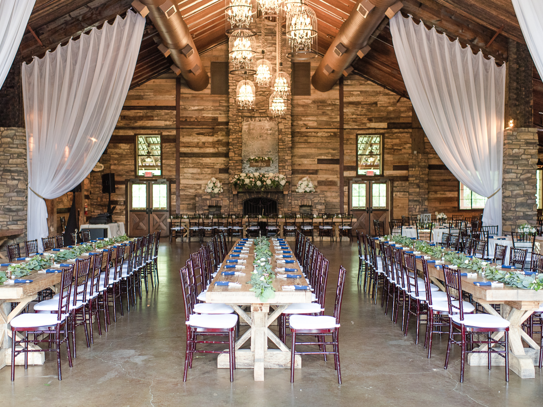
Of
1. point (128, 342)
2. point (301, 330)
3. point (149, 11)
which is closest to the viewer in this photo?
point (301, 330)

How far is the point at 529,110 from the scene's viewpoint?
1039 cm

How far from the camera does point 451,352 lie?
499cm

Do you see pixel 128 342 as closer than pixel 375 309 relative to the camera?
Yes

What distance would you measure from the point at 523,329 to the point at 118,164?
598 inches

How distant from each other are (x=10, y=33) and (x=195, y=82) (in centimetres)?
1221

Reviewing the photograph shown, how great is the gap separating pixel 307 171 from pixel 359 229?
284cm

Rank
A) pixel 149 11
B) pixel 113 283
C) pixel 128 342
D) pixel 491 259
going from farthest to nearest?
pixel 149 11 → pixel 491 259 → pixel 113 283 → pixel 128 342

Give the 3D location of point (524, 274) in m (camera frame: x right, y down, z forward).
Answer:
(2.47, 0.69, 4.93)

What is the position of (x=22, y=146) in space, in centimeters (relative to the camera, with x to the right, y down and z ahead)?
(-492, -112, 980)

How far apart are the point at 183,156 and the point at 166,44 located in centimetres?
582

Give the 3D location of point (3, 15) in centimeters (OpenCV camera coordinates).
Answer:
(-266, -187, 494)

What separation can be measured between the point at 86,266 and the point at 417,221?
34.4 feet

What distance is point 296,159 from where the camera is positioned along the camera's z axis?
1802cm

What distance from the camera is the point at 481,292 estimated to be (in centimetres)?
436

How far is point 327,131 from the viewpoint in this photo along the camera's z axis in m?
18.1

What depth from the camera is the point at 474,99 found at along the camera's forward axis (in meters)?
9.27

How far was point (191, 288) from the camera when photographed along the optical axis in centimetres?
477

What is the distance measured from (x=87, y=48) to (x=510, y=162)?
845cm

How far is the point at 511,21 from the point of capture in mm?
9513

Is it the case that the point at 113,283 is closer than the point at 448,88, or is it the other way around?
the point at 113,283

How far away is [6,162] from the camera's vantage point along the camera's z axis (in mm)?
9658

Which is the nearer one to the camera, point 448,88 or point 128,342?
point 128,342
